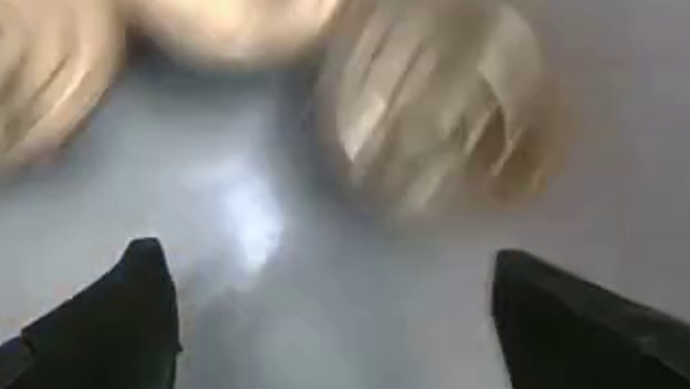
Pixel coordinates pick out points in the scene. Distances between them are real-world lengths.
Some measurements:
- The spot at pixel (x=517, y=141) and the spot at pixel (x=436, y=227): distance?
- Around 2.0 inches
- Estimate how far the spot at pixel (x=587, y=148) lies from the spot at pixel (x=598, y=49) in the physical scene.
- Around 1.8 inches
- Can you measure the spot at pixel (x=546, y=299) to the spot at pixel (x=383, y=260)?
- Around 6.9 inches
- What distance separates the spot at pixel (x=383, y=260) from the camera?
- Around 10.4 inches
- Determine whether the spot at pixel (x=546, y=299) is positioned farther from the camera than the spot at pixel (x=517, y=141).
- No
